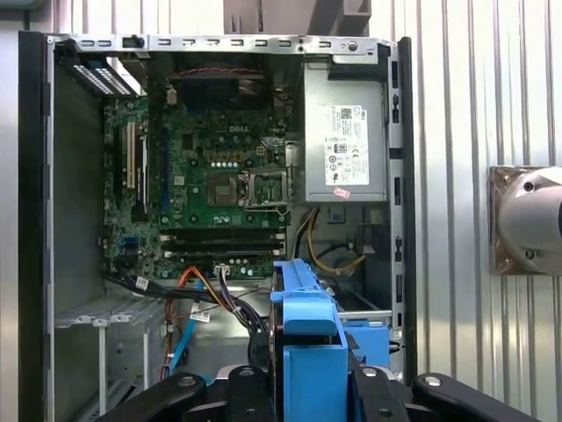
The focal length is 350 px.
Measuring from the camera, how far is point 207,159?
0.465 m

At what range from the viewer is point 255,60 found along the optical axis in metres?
0.332

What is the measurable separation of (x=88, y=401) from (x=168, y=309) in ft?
0.473

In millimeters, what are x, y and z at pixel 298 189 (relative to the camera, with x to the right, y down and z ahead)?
(21, -30, 396)

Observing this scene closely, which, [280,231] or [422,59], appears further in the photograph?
[422,59]

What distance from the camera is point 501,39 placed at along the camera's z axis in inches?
20.24

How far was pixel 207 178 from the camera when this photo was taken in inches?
18.46

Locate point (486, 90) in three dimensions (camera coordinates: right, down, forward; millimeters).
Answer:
(307, -187, 512)

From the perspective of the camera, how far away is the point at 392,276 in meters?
0.329

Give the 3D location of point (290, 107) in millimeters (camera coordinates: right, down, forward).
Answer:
(15, -148, 475)

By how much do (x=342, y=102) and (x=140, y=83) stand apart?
0.813 ft

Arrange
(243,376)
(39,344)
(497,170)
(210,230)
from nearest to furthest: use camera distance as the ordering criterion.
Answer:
(243,376) → (39,344) → (210,230) → (497,170)

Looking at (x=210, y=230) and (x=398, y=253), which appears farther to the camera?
(x=210, y=230)

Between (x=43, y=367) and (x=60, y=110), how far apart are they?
25.3 cm

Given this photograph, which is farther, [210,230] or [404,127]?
[210,230]

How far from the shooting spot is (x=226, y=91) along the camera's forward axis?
372 millimetres

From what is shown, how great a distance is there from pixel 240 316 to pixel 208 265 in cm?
8.5

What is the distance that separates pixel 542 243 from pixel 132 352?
562 mm

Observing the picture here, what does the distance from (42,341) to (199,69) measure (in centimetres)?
28.4

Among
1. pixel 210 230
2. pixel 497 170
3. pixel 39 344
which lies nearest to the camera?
pixel 39 344

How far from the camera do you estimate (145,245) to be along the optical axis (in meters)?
0.462

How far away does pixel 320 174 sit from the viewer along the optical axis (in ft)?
1.101

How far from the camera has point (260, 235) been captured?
0.466m
